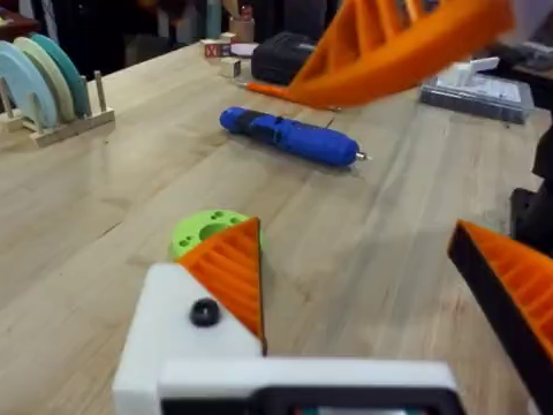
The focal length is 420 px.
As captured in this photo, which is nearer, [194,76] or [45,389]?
[45,389]

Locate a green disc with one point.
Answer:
[206,232]

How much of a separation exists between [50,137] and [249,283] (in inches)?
19.96

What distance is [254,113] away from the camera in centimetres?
60.8

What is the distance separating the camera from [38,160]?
20.40 inches

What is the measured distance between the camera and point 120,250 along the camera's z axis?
40.3 centimetres

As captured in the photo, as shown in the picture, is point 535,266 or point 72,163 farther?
point 72,163

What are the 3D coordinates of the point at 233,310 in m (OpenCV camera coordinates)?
(-0.014, 0.034, 0.139)

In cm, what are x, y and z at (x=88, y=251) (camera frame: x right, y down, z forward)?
(-18.2, 4.3, 39.7)

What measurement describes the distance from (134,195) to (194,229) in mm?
115

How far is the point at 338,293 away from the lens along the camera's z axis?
1.279 ft

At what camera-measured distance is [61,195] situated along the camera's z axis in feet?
1.528

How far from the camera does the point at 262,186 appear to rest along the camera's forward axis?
52.4 cm

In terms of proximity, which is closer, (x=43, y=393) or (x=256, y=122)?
(x=43, y=393)

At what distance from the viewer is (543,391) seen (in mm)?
144

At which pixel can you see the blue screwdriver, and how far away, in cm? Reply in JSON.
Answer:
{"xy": [292, 133], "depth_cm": 57.2}

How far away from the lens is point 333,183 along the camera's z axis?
54.6 centimetres

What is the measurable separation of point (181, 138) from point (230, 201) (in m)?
0.168
